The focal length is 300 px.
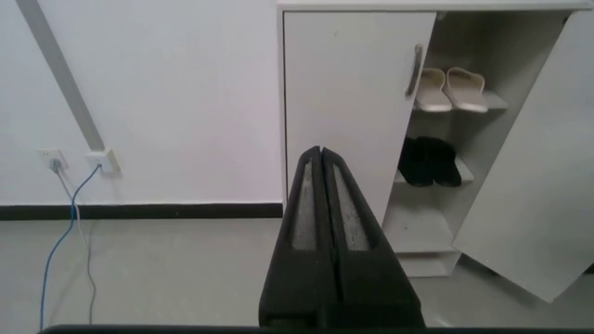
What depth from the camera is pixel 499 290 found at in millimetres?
1053

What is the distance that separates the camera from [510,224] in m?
0.808

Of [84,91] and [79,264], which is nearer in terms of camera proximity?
[84,91]

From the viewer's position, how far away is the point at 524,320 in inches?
38.48

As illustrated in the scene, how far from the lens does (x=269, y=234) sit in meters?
1.217

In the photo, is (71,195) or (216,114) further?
(71,195)

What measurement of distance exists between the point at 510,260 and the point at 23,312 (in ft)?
4.981

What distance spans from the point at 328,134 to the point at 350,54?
17.9 cm

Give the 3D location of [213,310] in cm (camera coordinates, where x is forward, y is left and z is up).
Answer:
(99.3, 27.0, -45.6)

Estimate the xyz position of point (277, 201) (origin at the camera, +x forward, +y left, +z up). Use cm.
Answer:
(123.6, 7.4, -12.3)

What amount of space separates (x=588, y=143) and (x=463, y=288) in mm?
644

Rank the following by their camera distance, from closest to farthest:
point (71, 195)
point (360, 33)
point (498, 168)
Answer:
1. point (360, 33)
2. point (498, 168)
3. point (71, 195)

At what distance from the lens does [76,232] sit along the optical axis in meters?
1.211

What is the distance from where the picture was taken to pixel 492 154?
2.601ft

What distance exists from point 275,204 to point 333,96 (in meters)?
0.689

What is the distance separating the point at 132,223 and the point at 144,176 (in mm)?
243

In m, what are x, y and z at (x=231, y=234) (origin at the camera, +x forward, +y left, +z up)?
(1.214, 0.254, -0.251)

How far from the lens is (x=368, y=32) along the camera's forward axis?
0.552 meters

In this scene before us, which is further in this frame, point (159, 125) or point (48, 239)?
point (48, 239)

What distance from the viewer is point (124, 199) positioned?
3.972ft

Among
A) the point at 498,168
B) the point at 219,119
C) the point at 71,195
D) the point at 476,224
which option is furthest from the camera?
the point at 71,195

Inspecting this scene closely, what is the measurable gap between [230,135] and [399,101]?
0.600 metres

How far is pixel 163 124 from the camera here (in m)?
1.010
